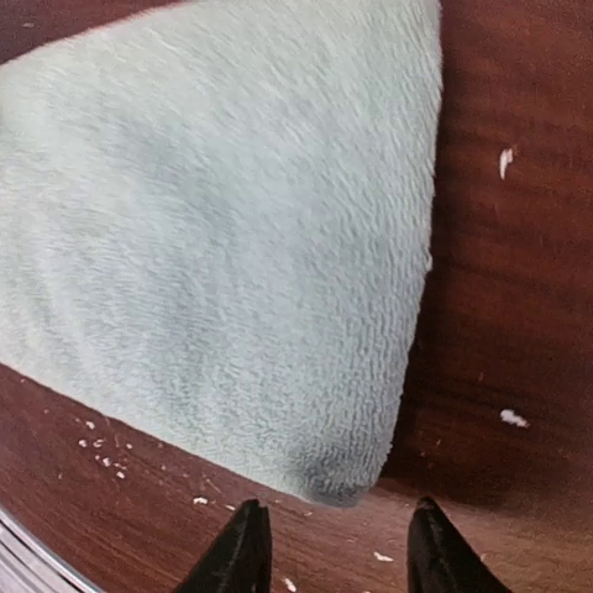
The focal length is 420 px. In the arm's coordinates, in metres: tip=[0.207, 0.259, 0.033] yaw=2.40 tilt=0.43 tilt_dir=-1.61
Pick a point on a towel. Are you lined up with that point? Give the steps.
Towel: pixel (183, 234)
Going straight down, the gripper lands at: (352, 489)
Error right in the image ≈ -0.048 m
Error up in the image ≈ 0.070 m
Image right, in the arm's axes = (cos(yaw), sin(yaw)) = (cos(2.40), sin(2.40)) = (-0.737, 0.675)
Image up, in the arm's axes = (-sin(yaw), cos(yaw)) = (-0.675, -0.737)
Move = error right × image right + error up × image up = -0.048 × (-0.737, 0.675) + 0.070 × (-0.675, -0.737) = (-0.012, -0.084) m
New position = tip + move = (0.207, 0.259) + (-0.012, -0.084) = (0.195, 0.175) m
Distance to move = √((-0.012)² + (-0.084)²) = 0.085 m
Lined up (within 0.02 m)? 0.085 ≥ 0.02, so no
